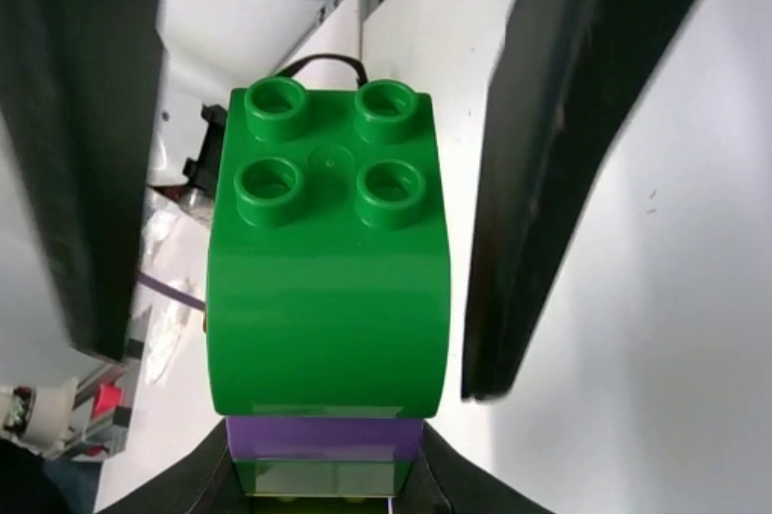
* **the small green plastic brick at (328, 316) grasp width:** 3 cm
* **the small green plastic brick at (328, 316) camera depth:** 8 cm
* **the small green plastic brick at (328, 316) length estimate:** 5 cm
